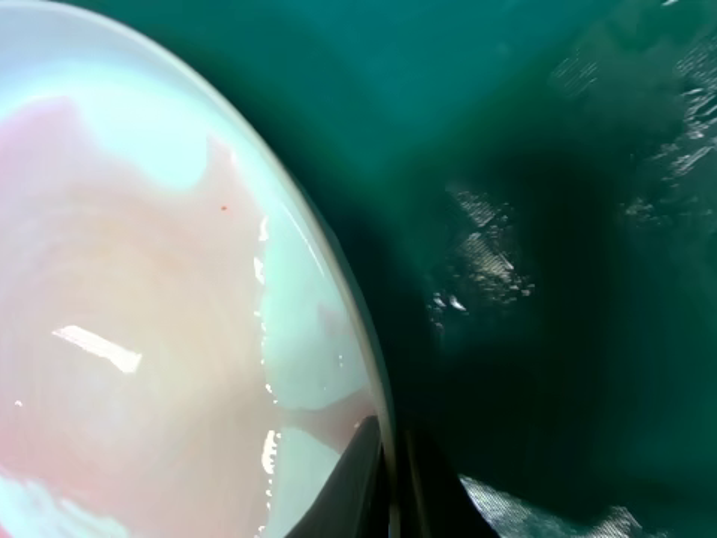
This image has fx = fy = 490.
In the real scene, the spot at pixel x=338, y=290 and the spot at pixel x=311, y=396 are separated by 1.0in, point to point.
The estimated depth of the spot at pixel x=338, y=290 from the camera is 4.0in.
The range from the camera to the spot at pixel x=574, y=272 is 3.4in.
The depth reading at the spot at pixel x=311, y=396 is 4.2in.
